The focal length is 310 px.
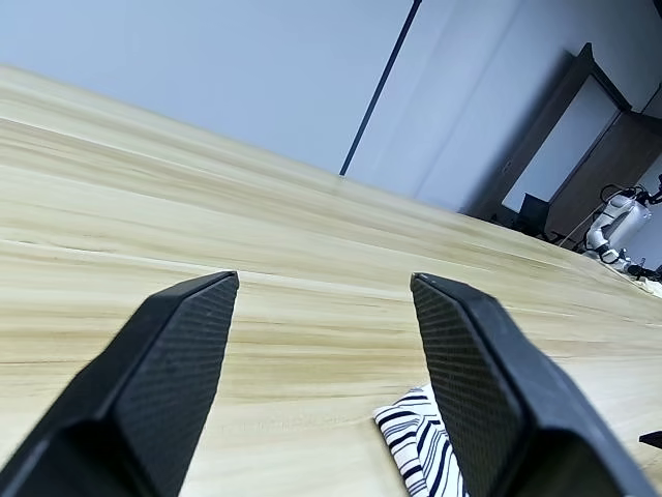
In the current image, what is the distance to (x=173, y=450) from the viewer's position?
0.07 meters

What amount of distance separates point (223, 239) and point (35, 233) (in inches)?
6.08

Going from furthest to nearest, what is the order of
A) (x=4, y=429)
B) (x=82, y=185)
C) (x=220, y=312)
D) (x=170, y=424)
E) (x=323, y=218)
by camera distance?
(x=323, y=218) > (x=82, y=185) > (x=4, y=429) > (x=220, y=312) > (x=170, y=424)

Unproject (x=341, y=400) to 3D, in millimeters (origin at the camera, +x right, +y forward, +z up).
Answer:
(7, 239, -102)

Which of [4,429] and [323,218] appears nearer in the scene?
[4,429]

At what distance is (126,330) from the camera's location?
0.208ft

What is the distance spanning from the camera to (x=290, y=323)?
0.933ft

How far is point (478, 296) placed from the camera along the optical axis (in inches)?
2.92

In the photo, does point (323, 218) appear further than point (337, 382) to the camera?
Yes

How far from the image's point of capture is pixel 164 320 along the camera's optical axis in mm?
65

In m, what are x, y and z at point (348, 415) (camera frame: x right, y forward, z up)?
(0.011, 0.231, -0.110)

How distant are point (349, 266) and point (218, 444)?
10.95 inches

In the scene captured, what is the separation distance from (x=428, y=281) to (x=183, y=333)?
6.5cm

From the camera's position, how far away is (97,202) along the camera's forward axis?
314mm

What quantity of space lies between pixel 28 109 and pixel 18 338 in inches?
16.26

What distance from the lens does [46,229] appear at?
0.26m

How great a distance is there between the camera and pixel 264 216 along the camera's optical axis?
1.448 feet

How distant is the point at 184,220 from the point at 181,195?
64 millimetres

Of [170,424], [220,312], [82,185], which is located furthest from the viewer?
[82,185]

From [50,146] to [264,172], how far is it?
0.31m

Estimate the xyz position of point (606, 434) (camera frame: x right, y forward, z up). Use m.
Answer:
(0.039, 0.044, -0.024)

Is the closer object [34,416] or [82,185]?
[34,416]

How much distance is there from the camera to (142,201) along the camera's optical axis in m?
0.35
